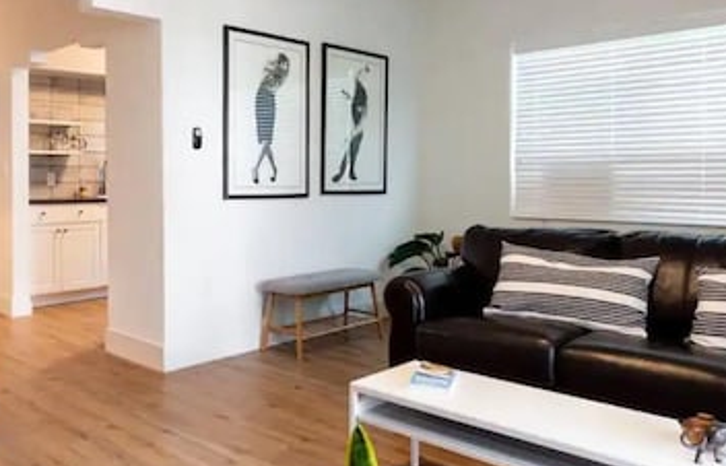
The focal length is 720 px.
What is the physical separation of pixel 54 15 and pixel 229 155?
1806mm

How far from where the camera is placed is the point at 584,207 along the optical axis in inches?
199

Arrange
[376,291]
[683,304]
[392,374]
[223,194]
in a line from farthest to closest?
[376,291] > [223,194] > [683,304] > [392,374]

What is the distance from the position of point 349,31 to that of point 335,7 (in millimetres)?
213

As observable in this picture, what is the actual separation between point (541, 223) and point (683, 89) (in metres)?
1.19

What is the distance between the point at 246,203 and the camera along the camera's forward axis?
4.50m

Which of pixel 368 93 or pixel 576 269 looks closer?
pixel 576 269

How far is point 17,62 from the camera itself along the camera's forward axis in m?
5.30

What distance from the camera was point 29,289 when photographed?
556cm

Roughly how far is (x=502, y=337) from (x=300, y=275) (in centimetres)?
198

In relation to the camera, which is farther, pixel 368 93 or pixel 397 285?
pixel 368 93

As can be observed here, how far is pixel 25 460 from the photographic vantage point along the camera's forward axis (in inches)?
105

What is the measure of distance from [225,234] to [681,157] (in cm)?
274

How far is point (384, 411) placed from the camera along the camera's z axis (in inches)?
104

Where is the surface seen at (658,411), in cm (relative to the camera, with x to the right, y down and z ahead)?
(104, 64, 277)

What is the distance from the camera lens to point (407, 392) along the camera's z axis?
247cm

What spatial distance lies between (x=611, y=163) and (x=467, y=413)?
3045 millimetres

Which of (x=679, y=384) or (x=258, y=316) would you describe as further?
(x=258, y=316)

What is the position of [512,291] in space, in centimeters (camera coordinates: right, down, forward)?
(69, 28, 359)

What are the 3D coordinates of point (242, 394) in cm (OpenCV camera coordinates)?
(-63, 84, 368)

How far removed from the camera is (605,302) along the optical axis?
337cm

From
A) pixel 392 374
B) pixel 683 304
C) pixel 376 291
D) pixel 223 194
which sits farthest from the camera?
pixel 376 291

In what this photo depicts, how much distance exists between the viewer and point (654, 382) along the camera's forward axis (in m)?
2.79
